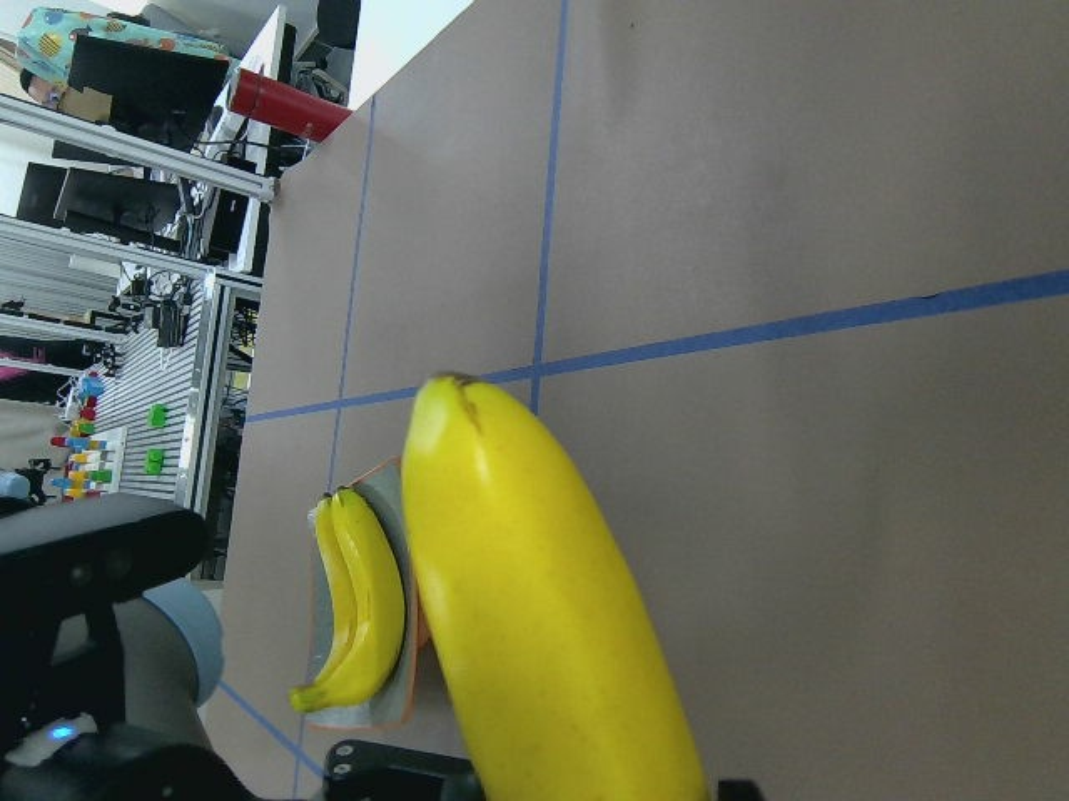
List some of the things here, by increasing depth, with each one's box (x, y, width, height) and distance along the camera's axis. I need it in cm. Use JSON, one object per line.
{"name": "red cylinder", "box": [229, 68, 123, 74], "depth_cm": 112.8}
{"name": "green block", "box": [144, 449, 20, 27], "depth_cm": 190.1}

